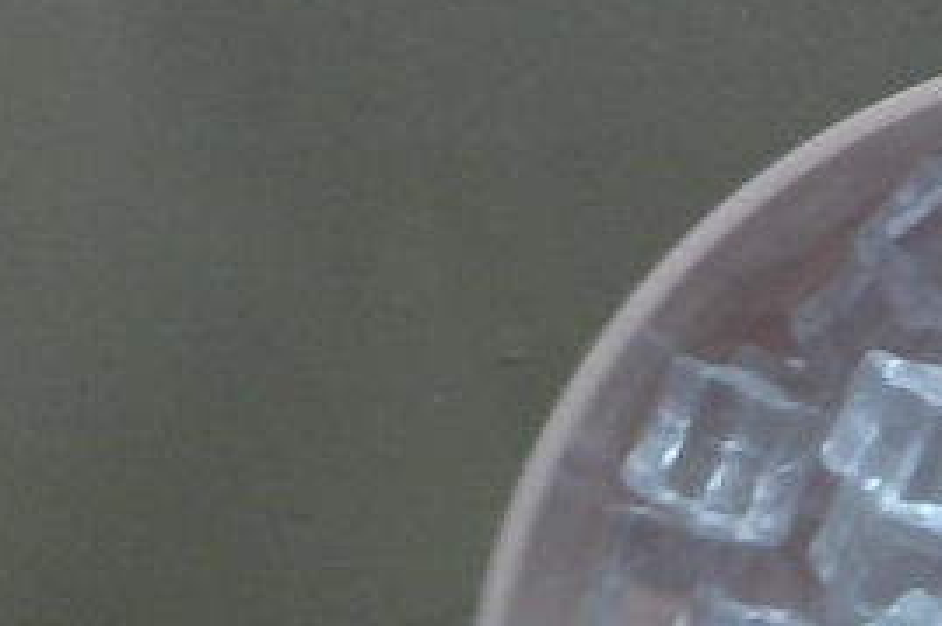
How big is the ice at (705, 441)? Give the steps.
Physical size ≈ 2.7 cm
Edges: (651, 414), (798, 488)
Size in the image = √((798 − 651)² + (488 − 414)²) = 165 px
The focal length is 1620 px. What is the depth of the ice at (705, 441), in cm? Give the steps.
Depth = focal length × physical size / size in the image = 1620 × 2.7 / 165 = 26.5 cm
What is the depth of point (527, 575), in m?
0.228
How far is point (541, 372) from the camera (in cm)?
31.8
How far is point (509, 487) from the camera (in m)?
0.317
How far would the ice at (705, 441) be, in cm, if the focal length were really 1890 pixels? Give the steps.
Depth = focal length × physical size / size in the image = 1890 × 2.7 / 165 = 30.9 cm
